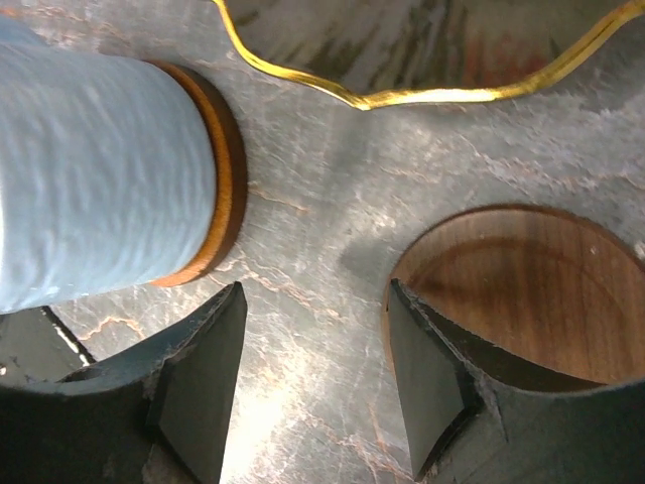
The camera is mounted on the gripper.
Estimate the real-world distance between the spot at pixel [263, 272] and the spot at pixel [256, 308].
1.8 cm
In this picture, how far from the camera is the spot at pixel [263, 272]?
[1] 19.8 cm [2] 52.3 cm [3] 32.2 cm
1
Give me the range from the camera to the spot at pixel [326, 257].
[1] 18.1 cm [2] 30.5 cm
1
